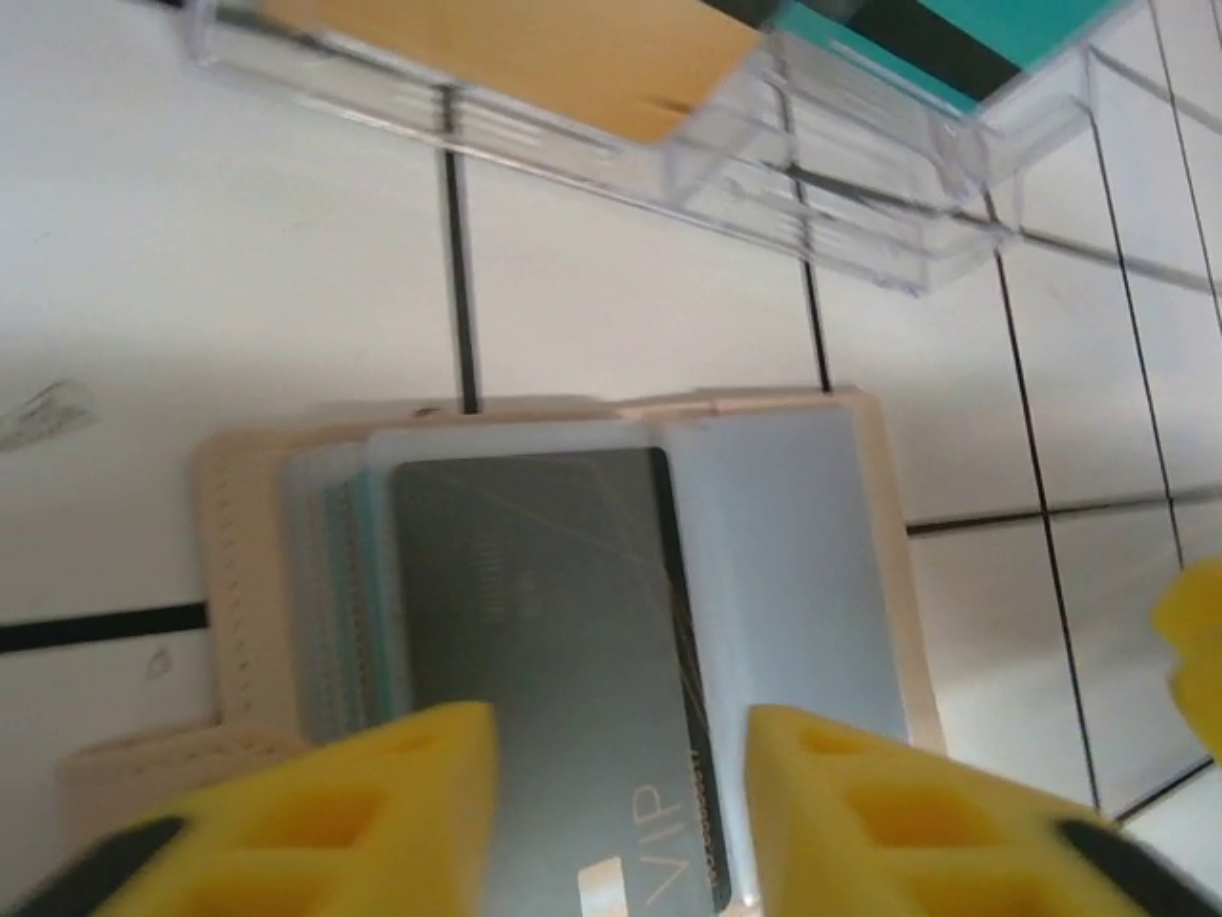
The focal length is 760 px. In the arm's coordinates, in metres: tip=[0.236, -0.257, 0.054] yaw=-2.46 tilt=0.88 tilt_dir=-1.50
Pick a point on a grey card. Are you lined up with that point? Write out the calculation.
Grey card: at (545, 650)
Spot straight below the gripper: (493, 713)
Error right in the picture ≈ 0.010 m
Error up in the picture ≈ 0.010 m
Picture right, in the arm's axes = (cos(yaw), sin(yaw)) = (cos(-2.46), sin(-2.46)) = (-0.777, -0.630)
Picture up, in the arm's axes = (-sin(yaw), cos(yaw)) = (0.630, -0.777)
Move = error right × picture right + error up × picture up = 0.010 × (-0.777, -0.630) + 0.010 × (0.630, -0.777) = (-0.001, -0.014) m
New position = tip + move = (0.236, -0.257) + (-0.001, -0.014) = (0.235, -0.271) m
Length of the move = √((-0.001)² + (-0.014)²) = 0.014 m
Lined up (within 0.02 m)? 0.014 < 0.02, so yes
